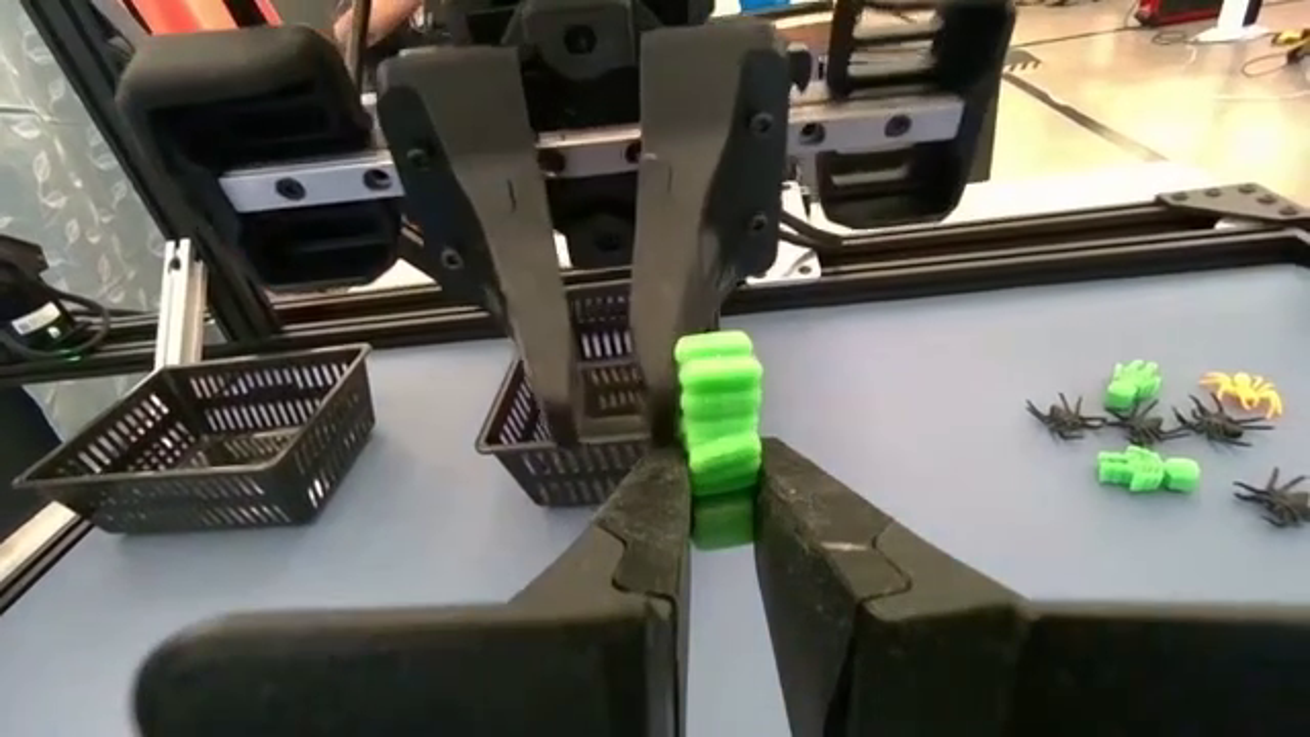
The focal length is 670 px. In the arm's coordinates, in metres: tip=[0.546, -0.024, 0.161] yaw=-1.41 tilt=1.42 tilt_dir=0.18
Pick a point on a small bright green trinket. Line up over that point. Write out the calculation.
Small bright green trinket: at (719, 418)
Spot straight below the gripper: (717, 480)
Offset right in the picture ≈ 0.001 m
Offset up in the picture ≈ -0.003 m
Picture right, in the arm's axes = (cos(yaw), sin(yaw)) = (cos(-1.41), sin(-1.41)) = (0.160, -0.987)
Picture up, in the arm's axes = (-sin(yaw), cos(yaw)) = (0.987, 0.160)
Move = offset right × picture right + offset up × picture up = 0.001 × (0.160, -0.987) + (-0.003) × (0.987, 0.160) = (-0.003, -0.001) m
Goal = tip + move = (0.546, -0.024) + (-0.003, -0.001) = (0.543, -0.025) m
Distance to move = √((-0.003)² + (-0.001)²) = 0.003 m
Lined up before the move (within 0.02 m)? 0.003 < 0.02, so yes
